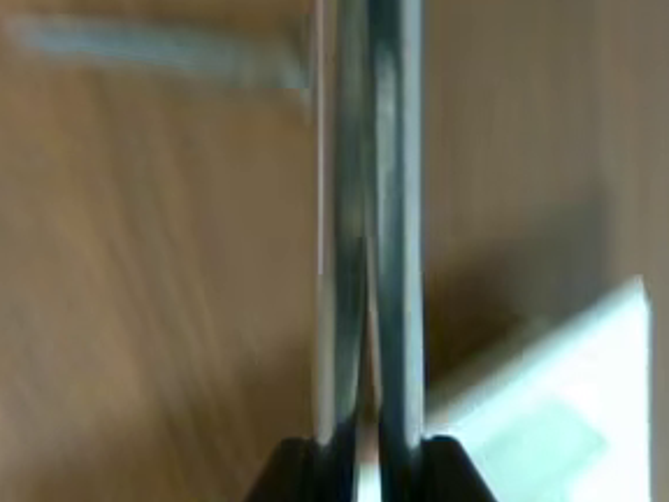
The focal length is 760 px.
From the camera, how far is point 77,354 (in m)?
0.27

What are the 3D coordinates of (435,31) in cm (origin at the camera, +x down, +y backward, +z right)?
(-9.6, -32.5, 4.4)

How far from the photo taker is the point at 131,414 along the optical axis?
0.935 feet

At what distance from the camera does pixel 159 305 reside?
28.1 centimetres

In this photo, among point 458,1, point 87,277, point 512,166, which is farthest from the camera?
point 512,166

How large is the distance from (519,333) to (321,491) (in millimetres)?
335

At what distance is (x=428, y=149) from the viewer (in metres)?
0.34

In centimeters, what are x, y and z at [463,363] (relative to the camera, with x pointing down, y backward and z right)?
(5.8, -38.8, 6.7)

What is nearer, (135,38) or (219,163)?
(135,38)

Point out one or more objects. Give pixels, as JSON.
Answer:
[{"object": "slim metal utensil", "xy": [370, 140]}]

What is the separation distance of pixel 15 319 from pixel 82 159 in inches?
2.23

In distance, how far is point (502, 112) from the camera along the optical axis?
361 mm

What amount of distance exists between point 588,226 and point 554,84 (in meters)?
0.09

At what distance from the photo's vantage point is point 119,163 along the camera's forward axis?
0.848 feet

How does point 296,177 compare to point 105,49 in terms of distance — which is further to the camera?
point 296,177

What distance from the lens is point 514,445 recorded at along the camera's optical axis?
0.41m

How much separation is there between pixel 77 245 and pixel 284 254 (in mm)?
82

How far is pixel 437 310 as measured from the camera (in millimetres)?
367
